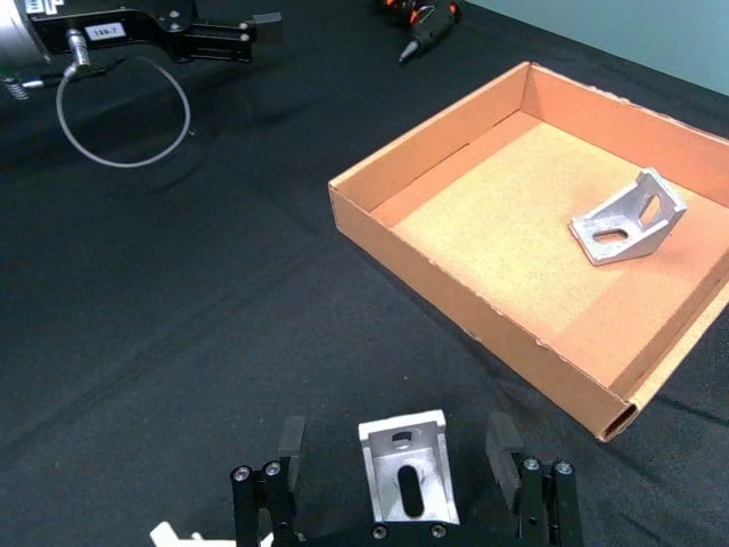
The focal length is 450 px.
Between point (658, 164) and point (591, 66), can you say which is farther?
point (591, 66)

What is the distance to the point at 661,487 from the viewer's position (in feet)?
0.65

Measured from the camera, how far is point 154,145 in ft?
1.23

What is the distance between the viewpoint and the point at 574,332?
244 mm

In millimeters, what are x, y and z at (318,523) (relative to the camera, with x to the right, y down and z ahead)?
(-20, 110, 197)

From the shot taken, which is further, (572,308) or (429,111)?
(429,111)

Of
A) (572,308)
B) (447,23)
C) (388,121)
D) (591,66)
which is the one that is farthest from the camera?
(447,23)

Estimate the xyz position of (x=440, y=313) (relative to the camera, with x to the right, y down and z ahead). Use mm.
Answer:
(44, 23, 258)

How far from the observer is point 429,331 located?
0.25 m

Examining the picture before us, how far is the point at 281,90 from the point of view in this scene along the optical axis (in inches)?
16.38

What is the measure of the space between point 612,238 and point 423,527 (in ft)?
0.79

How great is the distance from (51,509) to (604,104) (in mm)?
408

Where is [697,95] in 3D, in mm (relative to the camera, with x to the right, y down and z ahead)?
(279, -150, 371)

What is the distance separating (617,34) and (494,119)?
0.595ft

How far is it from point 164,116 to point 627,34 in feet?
1.41

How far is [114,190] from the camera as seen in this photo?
0.34m

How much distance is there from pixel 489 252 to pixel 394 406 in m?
0.12

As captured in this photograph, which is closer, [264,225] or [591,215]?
[591,215]

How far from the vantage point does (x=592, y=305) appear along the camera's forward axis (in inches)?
9.97

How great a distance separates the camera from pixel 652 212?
29.4 centimetres

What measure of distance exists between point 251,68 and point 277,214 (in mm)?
214

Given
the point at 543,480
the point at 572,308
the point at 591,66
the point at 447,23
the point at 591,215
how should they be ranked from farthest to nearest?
1. the point at 447,23
2. the point at 591,66
3. the point at 591,215
4. the point at 572,308
5. the point at 543,480

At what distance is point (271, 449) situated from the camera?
218mm
